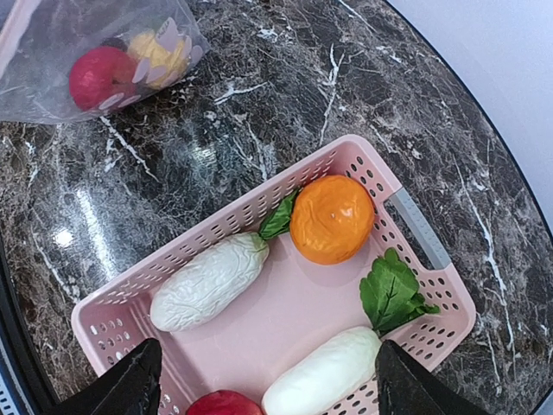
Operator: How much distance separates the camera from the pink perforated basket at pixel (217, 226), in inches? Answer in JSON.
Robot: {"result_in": 9.1}
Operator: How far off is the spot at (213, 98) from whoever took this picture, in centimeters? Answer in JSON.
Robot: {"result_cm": 34.1}
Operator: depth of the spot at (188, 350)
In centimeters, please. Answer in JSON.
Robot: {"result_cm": 26.8}
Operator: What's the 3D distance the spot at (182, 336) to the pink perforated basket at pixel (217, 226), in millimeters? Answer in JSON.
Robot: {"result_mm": 130}
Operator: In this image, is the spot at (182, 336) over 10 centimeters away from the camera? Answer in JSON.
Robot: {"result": true}
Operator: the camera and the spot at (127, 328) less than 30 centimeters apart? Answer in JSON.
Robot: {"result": true}
